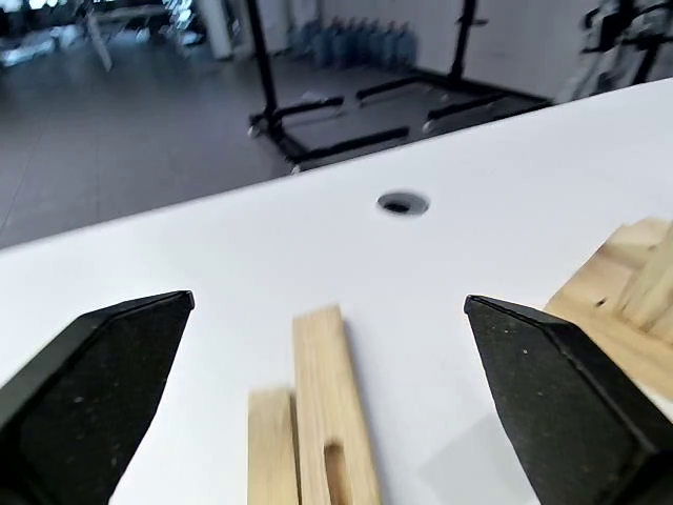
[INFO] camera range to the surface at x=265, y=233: 13.3 inches.
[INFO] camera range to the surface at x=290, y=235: 13.1 inches.
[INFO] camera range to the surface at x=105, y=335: 2.4 inches.
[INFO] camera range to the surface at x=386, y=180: 16.0 inches.
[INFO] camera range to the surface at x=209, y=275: 11.6 inches.
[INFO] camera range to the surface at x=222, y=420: 7.9 inches.
